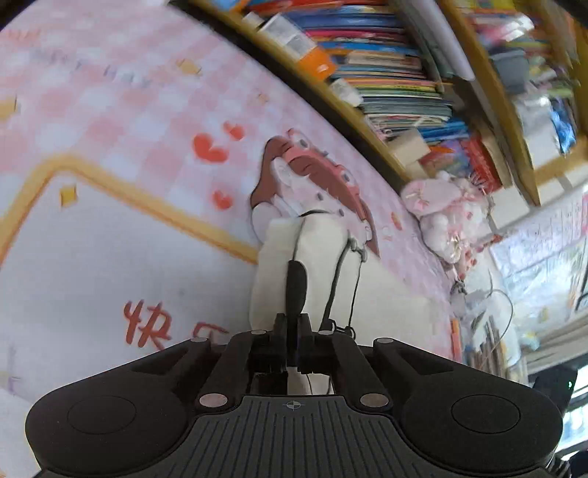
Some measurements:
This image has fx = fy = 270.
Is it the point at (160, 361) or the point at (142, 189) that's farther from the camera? The point at (142, 189)
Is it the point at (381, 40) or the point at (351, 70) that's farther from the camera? The point at (351, 70)
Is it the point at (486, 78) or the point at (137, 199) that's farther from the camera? The point at (486, 78)
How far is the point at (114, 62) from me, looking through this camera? 0.162 m
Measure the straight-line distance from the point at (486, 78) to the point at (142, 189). 0.593 m
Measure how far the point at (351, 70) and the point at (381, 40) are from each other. 0.088 m
